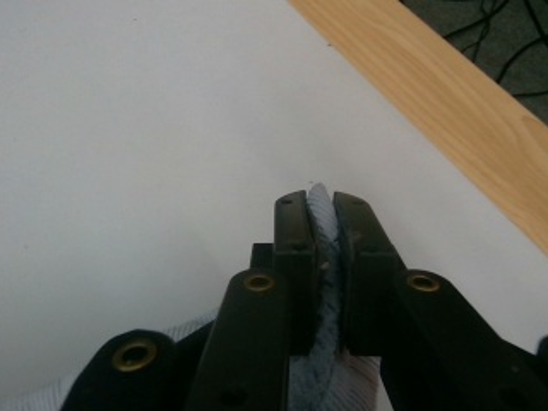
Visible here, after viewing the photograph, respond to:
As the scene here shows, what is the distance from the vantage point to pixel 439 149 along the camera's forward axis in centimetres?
25.1

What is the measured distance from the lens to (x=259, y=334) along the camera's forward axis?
6.1 cm

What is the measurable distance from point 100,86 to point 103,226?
0.099 meters

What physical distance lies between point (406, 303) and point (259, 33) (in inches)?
9.66

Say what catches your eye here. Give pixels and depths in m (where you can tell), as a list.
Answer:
- garment (326, 257)
- wooden strip (504, 144): 0.255 m

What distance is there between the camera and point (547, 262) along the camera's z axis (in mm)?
198

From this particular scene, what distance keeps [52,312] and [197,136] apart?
121 millimetres

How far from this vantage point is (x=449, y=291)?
0.070 meters

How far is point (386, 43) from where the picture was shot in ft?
0.957

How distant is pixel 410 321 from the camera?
0.065 meters

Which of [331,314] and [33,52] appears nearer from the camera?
[331,314]

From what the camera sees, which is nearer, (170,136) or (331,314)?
(331,314)

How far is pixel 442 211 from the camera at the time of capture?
0.210 m

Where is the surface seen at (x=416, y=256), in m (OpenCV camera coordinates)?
(0.077, 0.027, 0.198)

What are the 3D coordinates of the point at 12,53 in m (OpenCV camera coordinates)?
(-0.173, -0.101, 0.249)

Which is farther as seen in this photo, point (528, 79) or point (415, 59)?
point (528, 79)

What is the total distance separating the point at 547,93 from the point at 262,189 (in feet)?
4.125

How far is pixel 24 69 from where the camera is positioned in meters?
0.244
